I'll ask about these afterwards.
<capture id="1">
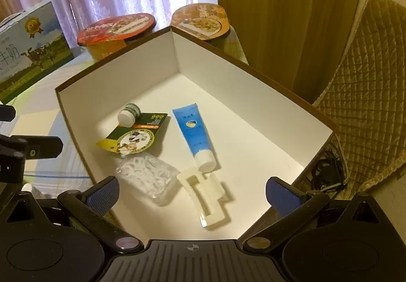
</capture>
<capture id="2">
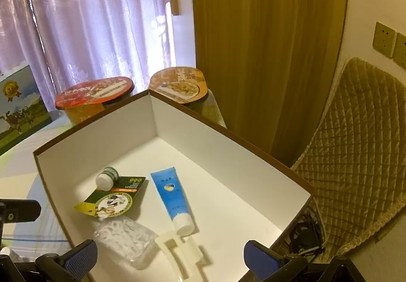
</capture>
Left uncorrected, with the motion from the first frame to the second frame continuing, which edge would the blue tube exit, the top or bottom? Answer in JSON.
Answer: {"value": "bottom"}
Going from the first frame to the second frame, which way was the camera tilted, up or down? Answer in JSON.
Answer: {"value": "up"}
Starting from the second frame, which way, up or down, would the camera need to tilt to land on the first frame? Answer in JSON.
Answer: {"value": "down"}
